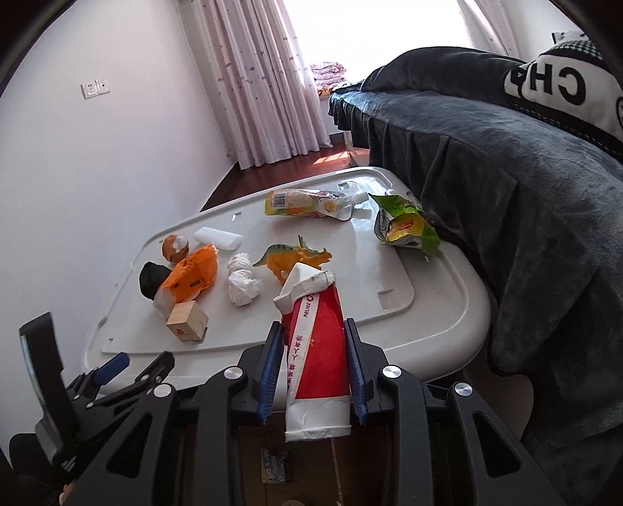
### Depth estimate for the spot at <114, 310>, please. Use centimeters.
35.2 centimetres.

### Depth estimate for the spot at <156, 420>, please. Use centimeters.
4.7 centimetres.

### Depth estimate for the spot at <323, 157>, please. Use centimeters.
170.1 centimetres.

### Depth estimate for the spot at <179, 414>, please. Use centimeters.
5.7 centimetres.

